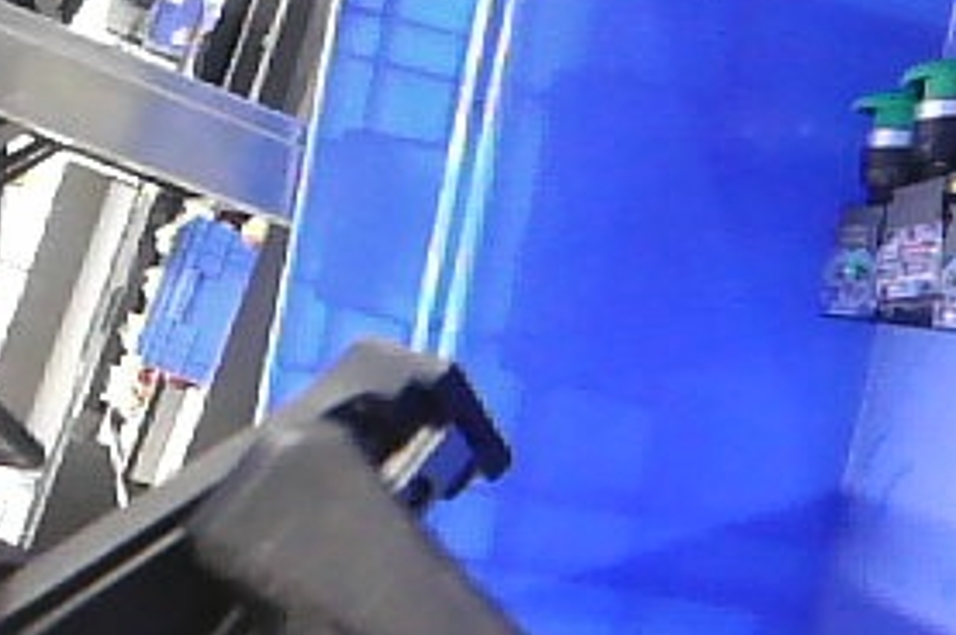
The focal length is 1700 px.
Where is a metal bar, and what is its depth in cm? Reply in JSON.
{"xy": [146, 122], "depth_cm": 108.9}
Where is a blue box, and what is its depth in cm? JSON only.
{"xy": [616, 18], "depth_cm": 58.0}
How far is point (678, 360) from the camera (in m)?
0.609
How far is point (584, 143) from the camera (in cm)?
58.6
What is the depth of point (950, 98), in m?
0.537
